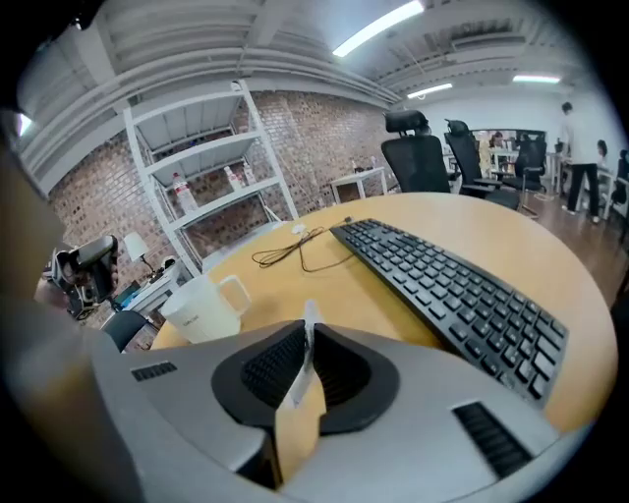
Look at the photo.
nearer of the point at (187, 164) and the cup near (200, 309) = The cup near (200, 309).
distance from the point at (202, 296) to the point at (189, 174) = 1538 millimeters.
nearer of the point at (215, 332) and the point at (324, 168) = The point at (215, 332).
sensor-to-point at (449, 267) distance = 155 millimeters.
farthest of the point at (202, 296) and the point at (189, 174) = The point at (189, 174).
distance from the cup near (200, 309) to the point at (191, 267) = 946 millimeters.
